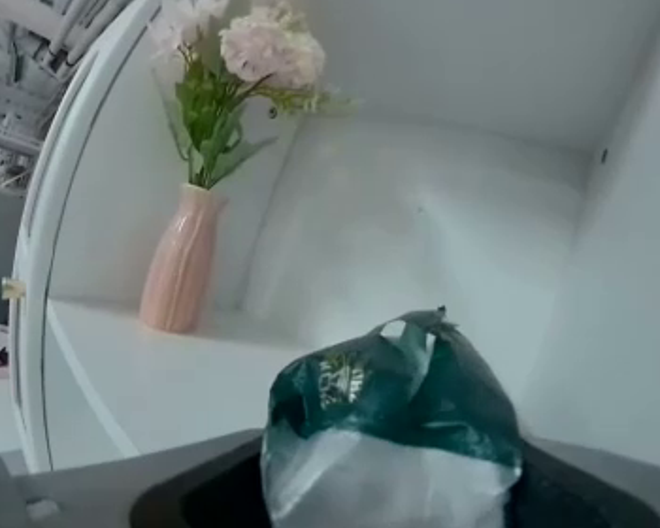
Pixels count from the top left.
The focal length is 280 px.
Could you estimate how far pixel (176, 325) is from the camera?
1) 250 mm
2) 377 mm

1

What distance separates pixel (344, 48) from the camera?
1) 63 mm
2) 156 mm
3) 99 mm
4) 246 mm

4

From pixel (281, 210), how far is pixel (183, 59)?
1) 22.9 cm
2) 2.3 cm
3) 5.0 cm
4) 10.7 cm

1

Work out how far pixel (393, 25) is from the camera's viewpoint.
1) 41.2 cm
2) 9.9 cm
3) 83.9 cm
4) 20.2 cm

4

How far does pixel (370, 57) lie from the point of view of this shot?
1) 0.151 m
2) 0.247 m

2

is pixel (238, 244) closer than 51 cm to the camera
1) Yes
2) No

1

